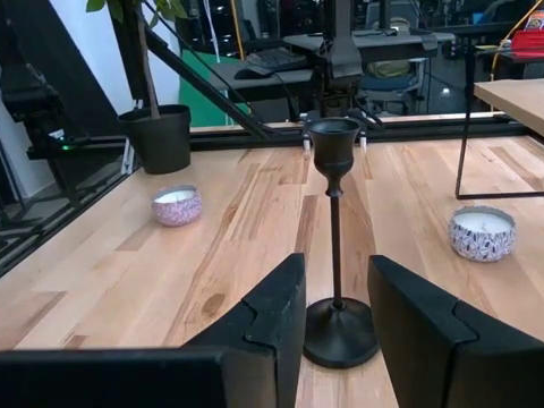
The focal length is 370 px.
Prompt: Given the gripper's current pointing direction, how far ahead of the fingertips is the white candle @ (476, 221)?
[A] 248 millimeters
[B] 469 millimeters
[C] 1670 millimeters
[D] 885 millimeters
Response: A

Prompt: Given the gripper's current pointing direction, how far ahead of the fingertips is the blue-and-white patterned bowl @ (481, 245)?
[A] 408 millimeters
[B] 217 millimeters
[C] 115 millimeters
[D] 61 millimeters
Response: B

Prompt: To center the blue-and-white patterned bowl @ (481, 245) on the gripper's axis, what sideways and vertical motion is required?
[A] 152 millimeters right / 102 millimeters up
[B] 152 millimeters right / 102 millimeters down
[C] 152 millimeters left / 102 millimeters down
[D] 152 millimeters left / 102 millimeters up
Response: B

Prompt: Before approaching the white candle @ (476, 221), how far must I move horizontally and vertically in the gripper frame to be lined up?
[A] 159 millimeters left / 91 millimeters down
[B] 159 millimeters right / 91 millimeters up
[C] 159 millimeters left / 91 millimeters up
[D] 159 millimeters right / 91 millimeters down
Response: D

